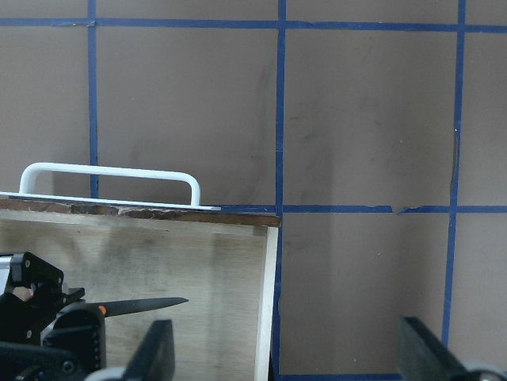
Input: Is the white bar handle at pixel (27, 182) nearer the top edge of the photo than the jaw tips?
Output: yes
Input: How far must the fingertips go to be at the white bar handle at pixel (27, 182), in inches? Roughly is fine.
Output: 12
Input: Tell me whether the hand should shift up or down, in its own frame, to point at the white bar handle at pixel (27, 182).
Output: up
